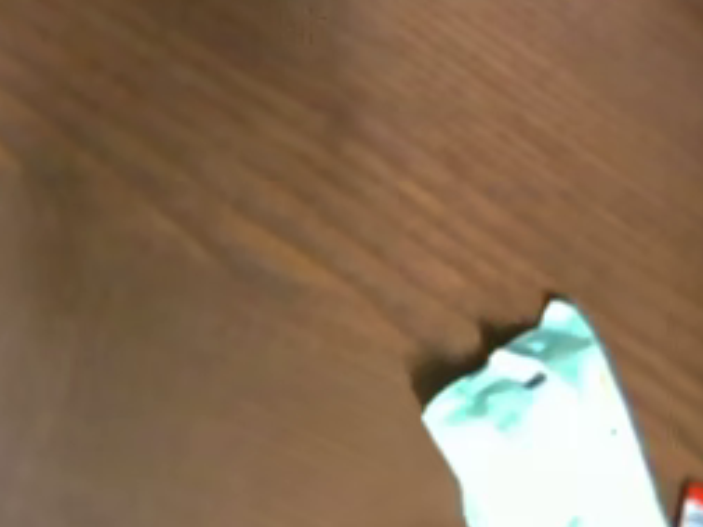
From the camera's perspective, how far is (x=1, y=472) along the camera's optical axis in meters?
0.280

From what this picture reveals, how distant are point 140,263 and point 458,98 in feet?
0.473

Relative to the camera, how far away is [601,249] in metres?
0.395

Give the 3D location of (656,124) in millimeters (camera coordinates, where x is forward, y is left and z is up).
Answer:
(413, -128, 59)

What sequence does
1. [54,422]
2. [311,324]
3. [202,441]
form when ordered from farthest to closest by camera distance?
[311,324] > [202,441] > [54,422]

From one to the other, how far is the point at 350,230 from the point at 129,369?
0.321 ft

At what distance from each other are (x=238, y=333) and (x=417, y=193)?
3.55 inches

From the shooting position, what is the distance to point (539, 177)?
1.258ft

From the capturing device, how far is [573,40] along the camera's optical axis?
15.62 inches

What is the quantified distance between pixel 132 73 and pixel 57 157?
4.0 centimetres

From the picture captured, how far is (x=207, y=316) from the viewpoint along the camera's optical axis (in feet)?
1.036

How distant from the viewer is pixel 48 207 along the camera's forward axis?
0.294 m

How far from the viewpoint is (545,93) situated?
0.388 meters

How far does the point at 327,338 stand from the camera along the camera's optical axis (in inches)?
13.21

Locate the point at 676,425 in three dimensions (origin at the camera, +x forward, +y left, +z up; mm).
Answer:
(407, -138, -70)

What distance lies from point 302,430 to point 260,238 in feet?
0.235

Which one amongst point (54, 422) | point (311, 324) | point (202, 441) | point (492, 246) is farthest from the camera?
point (492, 246)

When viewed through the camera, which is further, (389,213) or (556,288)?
(556,288)

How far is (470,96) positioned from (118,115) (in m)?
0.142

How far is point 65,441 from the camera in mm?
290

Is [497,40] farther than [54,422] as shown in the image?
Yes

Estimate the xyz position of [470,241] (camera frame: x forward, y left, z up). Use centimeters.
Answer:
(36.6, -4.5, 0.8)

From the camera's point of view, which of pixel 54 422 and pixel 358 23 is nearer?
pixel 54 422
